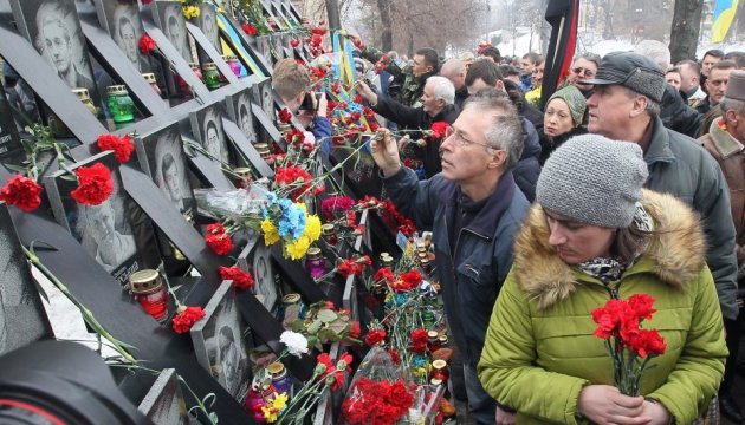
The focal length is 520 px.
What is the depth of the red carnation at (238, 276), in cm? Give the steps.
Opposite edges: (220, 266), (252, 286)
Physical size ≈ 14.7 cm
Size in pixels = √((252 − 220)² + (286 − 266)²) = 38 px
Depth = focal length × physical size / size in pixels = 520 × 14.7 / 38 = 201.2 cm
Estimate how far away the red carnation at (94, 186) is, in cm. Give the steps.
Opposite edges: (71, 191), (113, 191)
Physical size ≈ 12.4 cm
Size in pixels = 113 − 71 = 42 px
Depth = focal length × physical size / size in pixels = 520 × 12.4 / 42 = 153.5 cm
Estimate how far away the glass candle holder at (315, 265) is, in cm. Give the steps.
Opposite edges: (310, 248), (322, 276)
Physical size ≈ 17.1 cm
Size in pixels = √((322 − 310)² + (276 − 248)²) = 30 px
Depth = focal length × physical size / size in pixels = 520 × 17.1 / 30 = 296.4 cm
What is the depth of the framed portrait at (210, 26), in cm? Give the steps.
Opposite edges: (211, 1), (216, 50)
Physical size ≈ 36.3 cm
Size in pixels = √((216 − 211)² + (50 − 1)²) = 49 px
Depth = focal length × physical size / size in pixels = 520 × 36.3 / 49 = 385.2 cm
